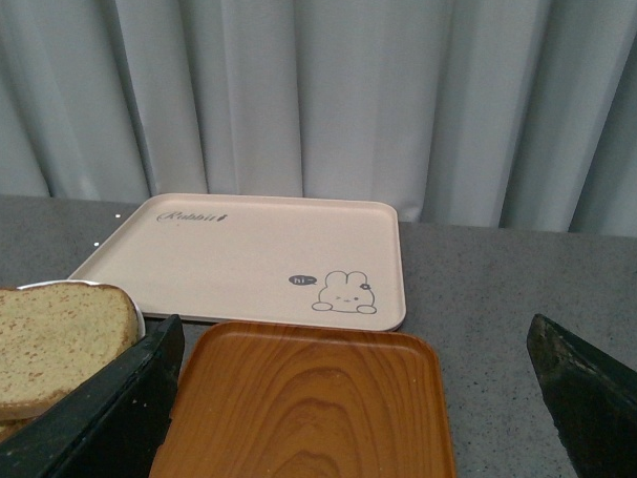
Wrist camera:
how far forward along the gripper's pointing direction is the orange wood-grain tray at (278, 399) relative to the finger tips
15.7 centimetres

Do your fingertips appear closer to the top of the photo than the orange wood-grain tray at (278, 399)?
Yes

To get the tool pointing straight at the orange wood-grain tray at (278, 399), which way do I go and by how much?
Left by 3.8 centimetres; down by 22.9 centimetres

